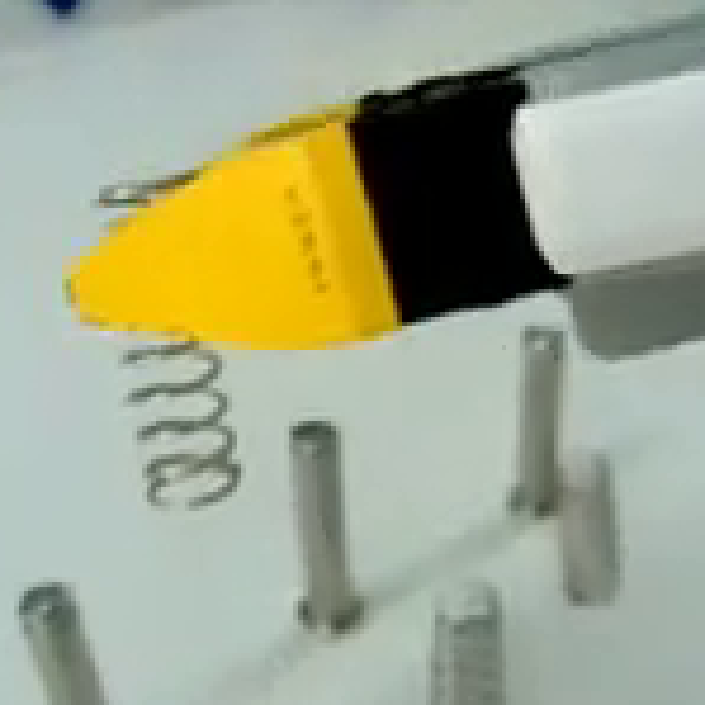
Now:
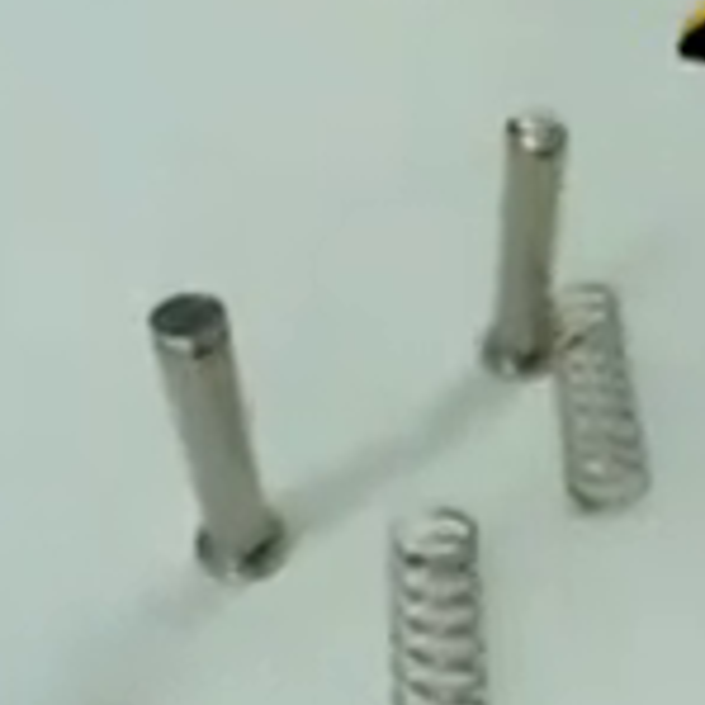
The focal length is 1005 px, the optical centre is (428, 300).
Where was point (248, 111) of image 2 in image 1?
hidden
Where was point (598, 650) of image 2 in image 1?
[583, 688]
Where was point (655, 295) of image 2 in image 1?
[639, 464]
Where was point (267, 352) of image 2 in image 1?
[350, 500]
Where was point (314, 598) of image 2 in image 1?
[380, 651]
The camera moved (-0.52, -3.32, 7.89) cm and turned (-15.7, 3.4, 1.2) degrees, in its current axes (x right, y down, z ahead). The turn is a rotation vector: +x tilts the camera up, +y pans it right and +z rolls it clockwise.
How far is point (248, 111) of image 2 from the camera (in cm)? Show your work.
In image 1: hidden, so can't triangulate
Depth by eye: about 29.9 cm
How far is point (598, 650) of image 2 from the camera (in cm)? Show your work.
In image 1: (583, 688)
Lens distortion: too large to triangulate
Depth by eye: about 16.4 cm
